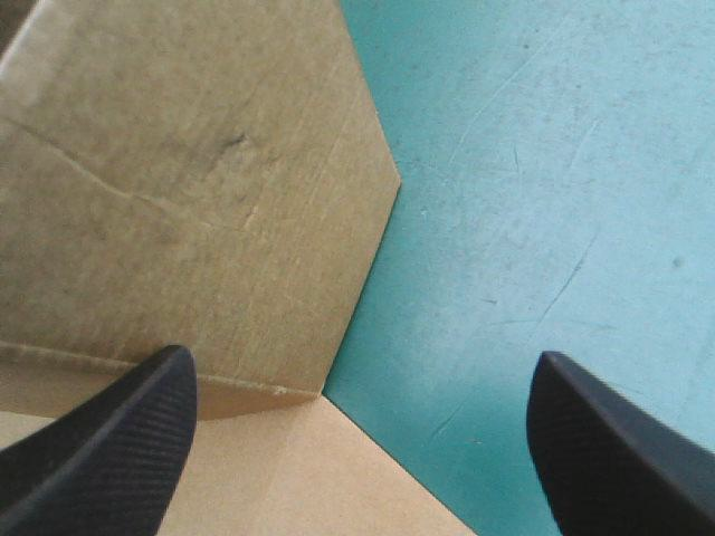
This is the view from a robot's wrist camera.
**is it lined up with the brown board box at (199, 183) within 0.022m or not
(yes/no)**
No.

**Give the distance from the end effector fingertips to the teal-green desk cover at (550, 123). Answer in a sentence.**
The teal-green desk cover at (550, 123) is 0.175m away.

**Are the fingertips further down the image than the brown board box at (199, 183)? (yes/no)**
Yes.

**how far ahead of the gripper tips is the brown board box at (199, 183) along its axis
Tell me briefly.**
0.009m along the approach axis.

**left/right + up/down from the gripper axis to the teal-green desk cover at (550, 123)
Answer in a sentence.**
The gripper should go 0.085m right and 0.035m up.

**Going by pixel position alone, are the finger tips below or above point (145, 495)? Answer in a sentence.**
In the picture, the finger tips are above point (145, 495).

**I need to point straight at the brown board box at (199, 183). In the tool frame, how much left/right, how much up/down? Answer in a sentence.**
It's 0.034m left and 0.044m up.

